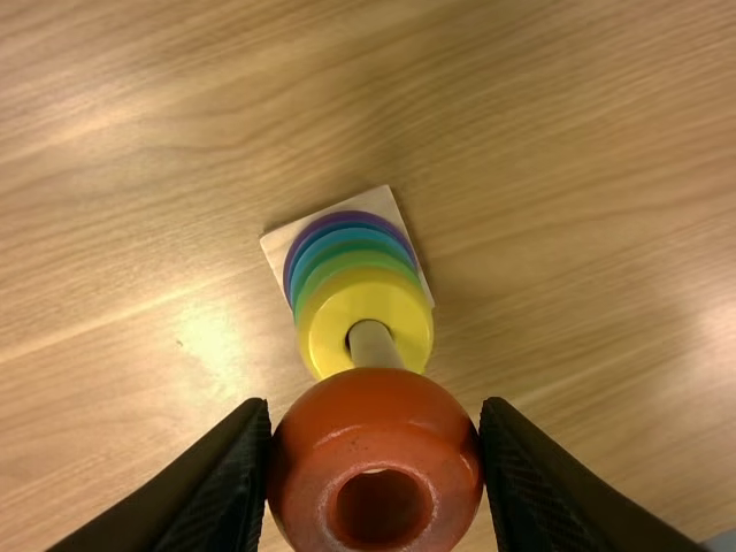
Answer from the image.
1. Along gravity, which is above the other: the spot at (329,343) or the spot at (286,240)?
the spot at (329,343)
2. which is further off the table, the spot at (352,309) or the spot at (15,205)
the spot at (352,309)
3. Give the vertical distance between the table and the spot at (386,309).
12.2 cm
